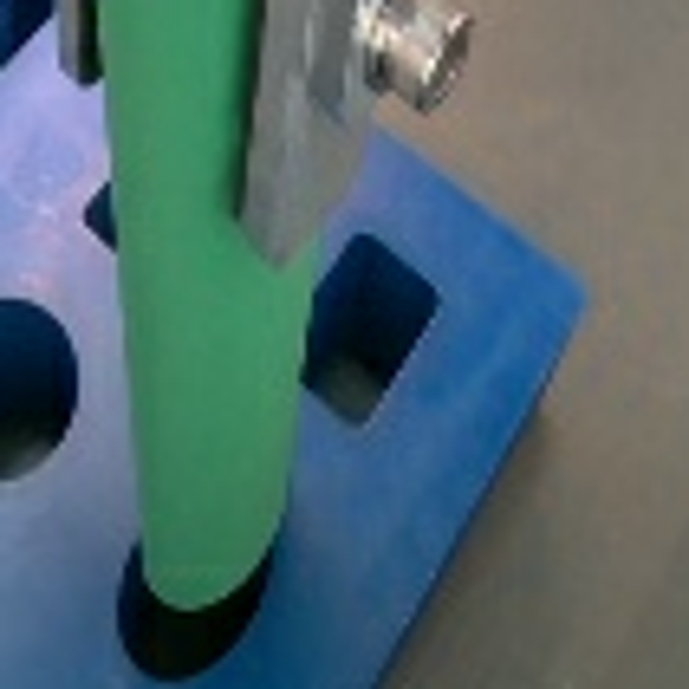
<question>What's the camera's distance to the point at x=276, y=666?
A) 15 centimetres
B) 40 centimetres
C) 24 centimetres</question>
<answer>C</answer>
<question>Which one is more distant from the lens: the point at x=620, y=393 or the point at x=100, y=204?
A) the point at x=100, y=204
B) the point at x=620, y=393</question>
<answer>B</answer>
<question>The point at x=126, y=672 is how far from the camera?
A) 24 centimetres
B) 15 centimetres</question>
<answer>A</answer>
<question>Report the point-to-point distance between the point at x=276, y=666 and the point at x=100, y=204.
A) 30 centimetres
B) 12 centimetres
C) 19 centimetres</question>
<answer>B</answer>
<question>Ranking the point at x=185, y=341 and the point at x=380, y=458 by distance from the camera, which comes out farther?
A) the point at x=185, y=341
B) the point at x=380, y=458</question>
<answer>B</answer>
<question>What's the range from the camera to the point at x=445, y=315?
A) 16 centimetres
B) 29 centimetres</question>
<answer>B</answer>
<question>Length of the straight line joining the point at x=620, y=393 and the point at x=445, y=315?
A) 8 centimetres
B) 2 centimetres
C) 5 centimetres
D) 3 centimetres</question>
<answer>A</answer>
